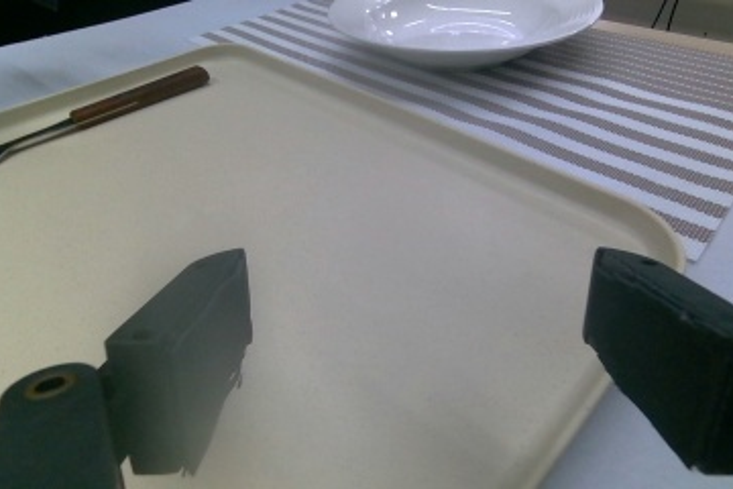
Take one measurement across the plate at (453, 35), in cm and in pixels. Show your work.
Real size: about 15.6 cm
Opposite edges: (343, 34), (577, 34)
Size in the image = 577 - 343 = 234 px
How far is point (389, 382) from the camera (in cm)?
14.8
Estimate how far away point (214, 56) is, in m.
0.371
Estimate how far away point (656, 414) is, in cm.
7.8
